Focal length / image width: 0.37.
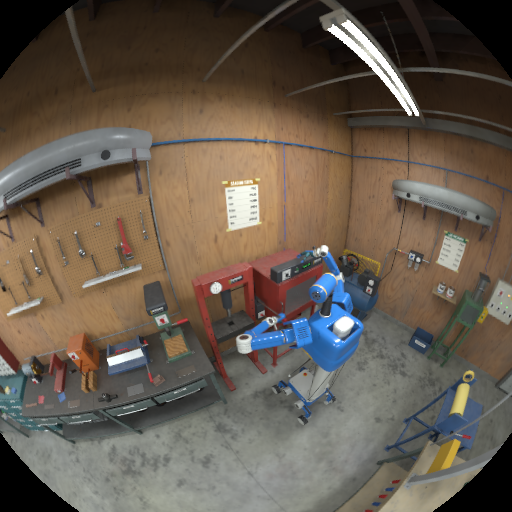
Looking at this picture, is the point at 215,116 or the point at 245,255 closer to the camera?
the point at 215,116

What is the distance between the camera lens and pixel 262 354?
229.0 cm

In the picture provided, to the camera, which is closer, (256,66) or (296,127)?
(256,66)

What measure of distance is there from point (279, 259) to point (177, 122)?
5.290 feet

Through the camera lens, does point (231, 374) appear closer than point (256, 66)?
No

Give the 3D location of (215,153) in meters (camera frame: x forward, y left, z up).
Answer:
(1.369, 0.336, 0.850)

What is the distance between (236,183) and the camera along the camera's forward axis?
1.576 m

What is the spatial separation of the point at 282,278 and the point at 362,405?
1.814 meters

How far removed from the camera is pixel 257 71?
1198 millimetres

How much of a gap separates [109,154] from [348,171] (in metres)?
2.928

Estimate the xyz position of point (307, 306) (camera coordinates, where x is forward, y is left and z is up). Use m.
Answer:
(1.933, -0.559, -0.549)

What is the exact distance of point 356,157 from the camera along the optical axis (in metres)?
2.328

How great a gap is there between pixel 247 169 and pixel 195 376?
5.943ft

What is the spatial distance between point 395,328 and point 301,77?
385.3 centimetres

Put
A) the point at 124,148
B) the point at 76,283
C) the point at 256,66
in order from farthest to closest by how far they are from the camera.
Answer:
the point at 256,66
the point at 76,283
the point at 124,148

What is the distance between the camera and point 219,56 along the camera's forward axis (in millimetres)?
962

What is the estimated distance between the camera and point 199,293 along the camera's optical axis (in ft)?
4.425

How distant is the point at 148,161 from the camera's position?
110.4 centimetres

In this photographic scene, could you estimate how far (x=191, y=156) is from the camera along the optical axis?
127.4cm

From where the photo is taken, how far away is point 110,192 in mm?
1019

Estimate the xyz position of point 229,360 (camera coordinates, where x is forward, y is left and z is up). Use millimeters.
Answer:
(2209, 352, -1389)

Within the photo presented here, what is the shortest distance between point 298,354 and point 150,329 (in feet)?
6.097

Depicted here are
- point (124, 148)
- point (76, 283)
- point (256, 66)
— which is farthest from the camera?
point (256, 66)
